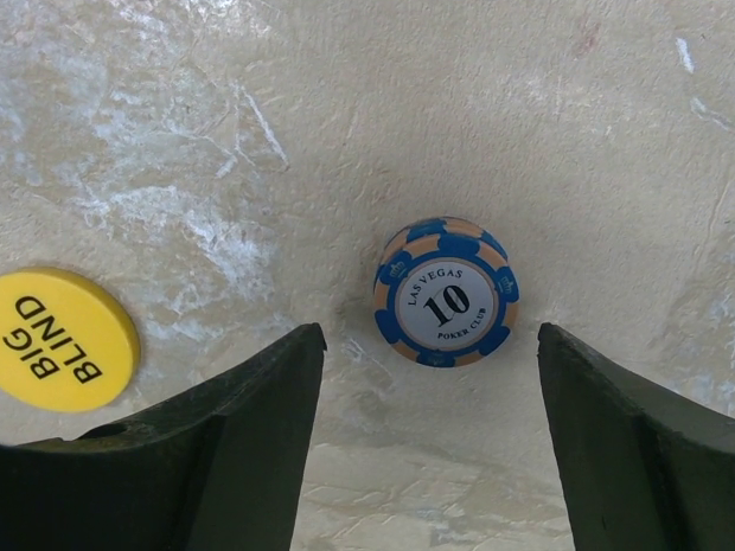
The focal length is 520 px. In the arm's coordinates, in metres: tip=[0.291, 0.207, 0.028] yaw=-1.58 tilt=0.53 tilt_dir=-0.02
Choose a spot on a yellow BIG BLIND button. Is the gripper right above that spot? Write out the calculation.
Yellow BIG BLIND button: at (49, 328)
Going straight down, the gripper lands at: (427, 364)
Error right in the image ≈ -0.117 m
Error up in the image ≈ 0.007 m
Image right, in the arm's axes = (cos(yaw), sin(yaw)) = (cos(-1.58), sin(-1.58)) = (-0.009, -1.000)
Image up, in the arm's axes = (-sin(yaw), cos(yaw)) = (1.000, -0.009)
Move = error right · image right + error up · image up = -0.117 · (-0.009, -1.000) + 0.007 · (1.000, -0.009) = (0.008, 0.117) m
Goal = tip + move = (0.291, 0.207) + (0.008, 0.117) = (0.299, 0.324) m
Distance to move = √(0.008² + 0.117²) = 0.117 m
Lined up (within 0.02 m)? 0.117 ≥ 0.02, so no
